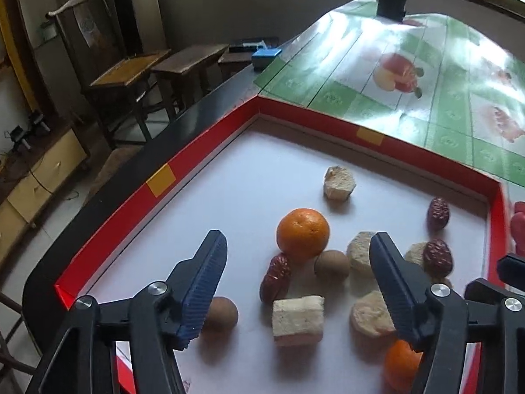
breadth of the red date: 1.6 cm.
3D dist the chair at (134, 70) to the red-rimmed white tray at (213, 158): 129.0 cm.
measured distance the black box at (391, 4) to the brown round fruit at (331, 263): 51.5 cm.
